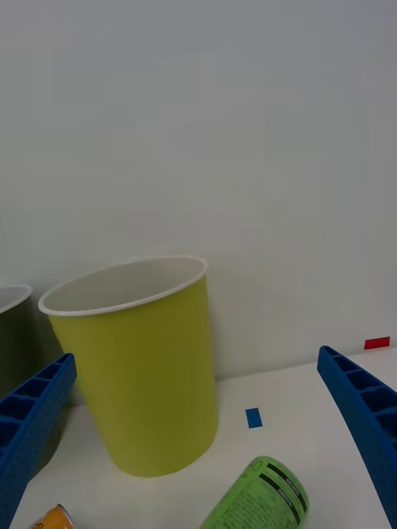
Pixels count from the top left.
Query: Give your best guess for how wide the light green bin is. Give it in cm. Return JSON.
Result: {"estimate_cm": 16.5}
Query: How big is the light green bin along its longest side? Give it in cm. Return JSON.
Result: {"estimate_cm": 28.3}
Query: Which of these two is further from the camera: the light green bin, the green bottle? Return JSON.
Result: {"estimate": "light green bin"}
